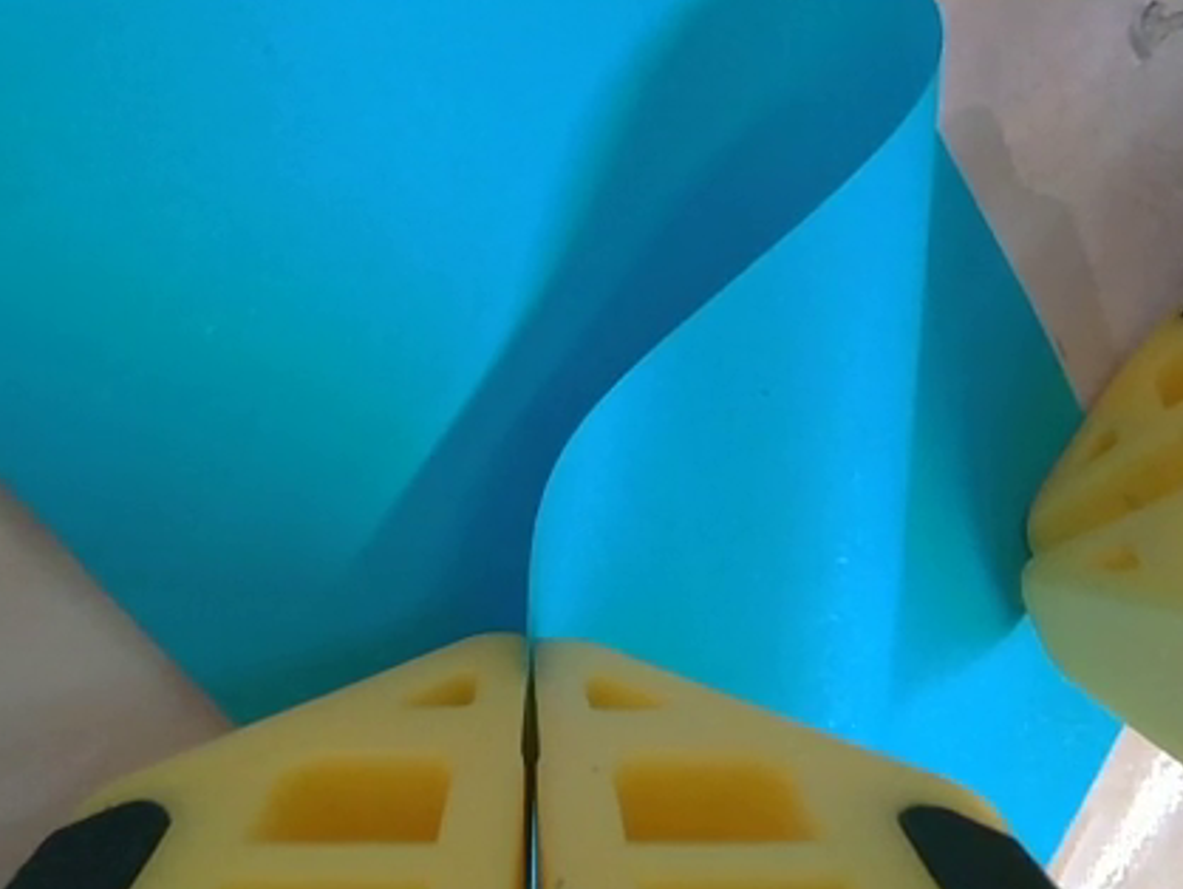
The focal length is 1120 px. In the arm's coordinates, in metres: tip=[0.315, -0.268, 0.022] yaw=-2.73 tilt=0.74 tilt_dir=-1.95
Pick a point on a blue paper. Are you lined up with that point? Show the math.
Blue paper: pixel (295, 46)
Spot straight below the gripper: (499, 672)
Gap right in the image ≈ -0.020 m
Gap up in the image ≈ 0.052 m
Image right, in the arm's axes = (cos(yaw), sin(yaw)) = (cos(-2.73), sin(-2.73)) = (-0.916, -0.400)
Image up, in the arm's axes = (-sin(yaw), cos(yaw)) = (0.400, -0.916)
Move = gap right × image right + gap up × image up = -0.020 × (-0.916, -0.400) + 0.052 × (0.400, -0.916) = (0.039, -0.040) m
Goal = tip + move = (0.315, -0.268) + (0.039, -0.040) = (0.354, -0.308) m
Distance to move = √(0.039² + (-0.040)²) = 0.056 m
Lined up (within 0.02 m)? 0.056 ≥ 0.02, so no
